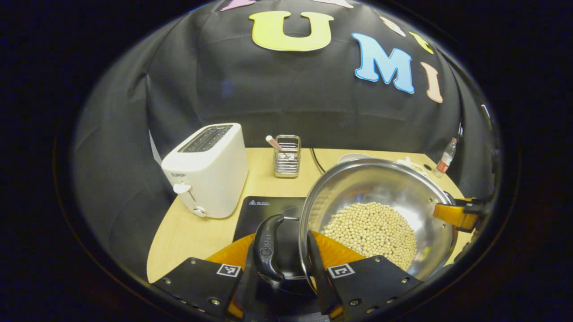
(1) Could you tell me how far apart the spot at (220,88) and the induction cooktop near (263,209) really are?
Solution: 51.2 cm
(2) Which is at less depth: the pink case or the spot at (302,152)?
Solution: I can't find the pink case in this picture.
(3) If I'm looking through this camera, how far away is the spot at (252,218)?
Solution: 24.4 cm
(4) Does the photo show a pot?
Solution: yes
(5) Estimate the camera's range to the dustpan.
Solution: I can't find the dustpan in this picture.
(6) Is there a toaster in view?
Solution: yes
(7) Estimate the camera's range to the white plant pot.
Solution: I don't see a white plant pot.
